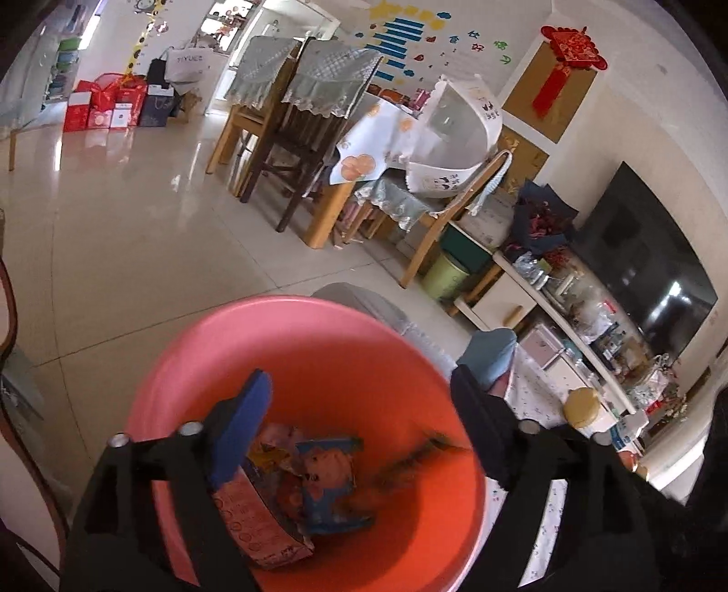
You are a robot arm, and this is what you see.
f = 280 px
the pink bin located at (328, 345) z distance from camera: 21 cm
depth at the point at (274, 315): 18 cm
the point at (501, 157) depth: 104 cm
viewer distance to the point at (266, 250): 116 cm
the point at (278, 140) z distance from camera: 115 cm
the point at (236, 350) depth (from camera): 17 cm
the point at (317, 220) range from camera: 128 cm
